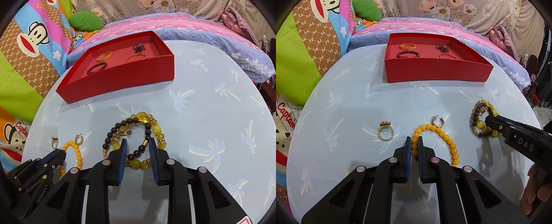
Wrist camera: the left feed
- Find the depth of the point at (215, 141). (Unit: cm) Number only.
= 10.6
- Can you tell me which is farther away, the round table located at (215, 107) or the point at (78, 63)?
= point at (78, 63)
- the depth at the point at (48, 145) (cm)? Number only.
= 16.2
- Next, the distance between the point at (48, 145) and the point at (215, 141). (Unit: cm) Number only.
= 29.4
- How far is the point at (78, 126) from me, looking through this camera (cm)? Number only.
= 16.8
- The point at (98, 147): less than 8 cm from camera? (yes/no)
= no
